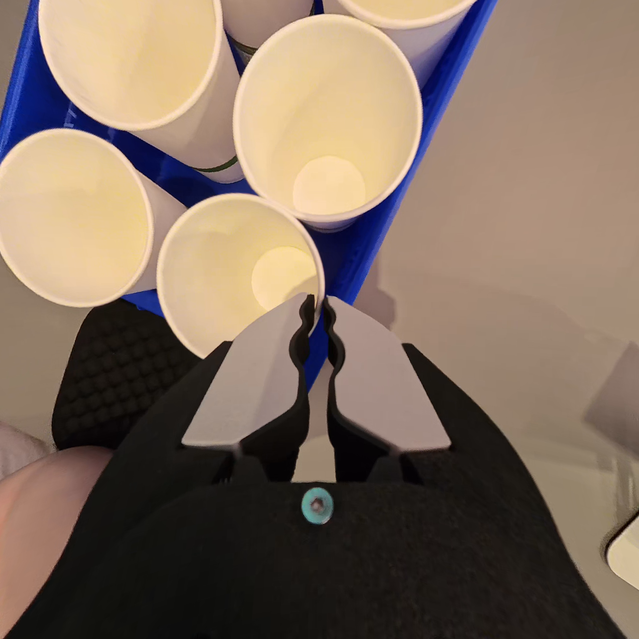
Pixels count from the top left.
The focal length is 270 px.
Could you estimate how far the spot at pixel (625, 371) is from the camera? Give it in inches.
The estimated depth of the spot at pixel (625, 371) from the camera is 10.5 inches.
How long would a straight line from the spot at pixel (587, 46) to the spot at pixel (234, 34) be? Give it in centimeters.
The segment joining the spot at pixel (587, 46) and the spot at pixel (234, 34) has a length of 27.1 centimeters.
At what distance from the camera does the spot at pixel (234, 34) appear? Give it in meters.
The spot at pixel (234, 34) lies at roughly 0.179 meters from the camera.
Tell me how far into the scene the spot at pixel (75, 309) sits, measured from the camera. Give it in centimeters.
The spot at pixel (75, 309) is at a depth of 26.6 centimeters.
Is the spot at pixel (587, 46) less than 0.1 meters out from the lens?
no
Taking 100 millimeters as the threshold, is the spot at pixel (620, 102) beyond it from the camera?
yes
